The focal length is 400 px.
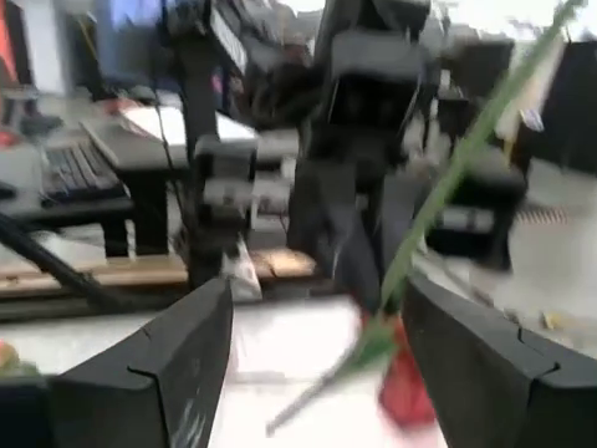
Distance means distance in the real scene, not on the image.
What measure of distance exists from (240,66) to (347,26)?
0.169 m

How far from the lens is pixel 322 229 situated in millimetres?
216

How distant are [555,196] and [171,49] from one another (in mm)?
5171

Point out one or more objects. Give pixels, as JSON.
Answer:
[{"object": "stem", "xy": [462, 162]}]

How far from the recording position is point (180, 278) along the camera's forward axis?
2.205 ft

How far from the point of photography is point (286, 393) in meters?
0.470

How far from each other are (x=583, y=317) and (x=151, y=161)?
8.365 ft

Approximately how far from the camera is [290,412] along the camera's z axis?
444 millimetres

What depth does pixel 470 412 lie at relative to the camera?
75 mm

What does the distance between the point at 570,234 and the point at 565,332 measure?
172.8 cm

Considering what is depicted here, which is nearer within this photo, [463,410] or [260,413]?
[463,410]

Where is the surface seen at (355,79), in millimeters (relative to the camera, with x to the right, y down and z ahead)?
(30, -76, 213)

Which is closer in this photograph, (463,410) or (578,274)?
(463,410)

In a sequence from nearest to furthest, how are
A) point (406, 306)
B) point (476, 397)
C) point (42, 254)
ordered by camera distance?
point (476, 397) → point (406, 306) → point (42, 254)

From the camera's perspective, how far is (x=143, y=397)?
52 mm

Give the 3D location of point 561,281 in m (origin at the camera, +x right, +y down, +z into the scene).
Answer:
(1.767, 0.390, 2.762)

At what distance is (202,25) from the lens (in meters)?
0.467

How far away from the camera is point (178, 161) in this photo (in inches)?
34.89
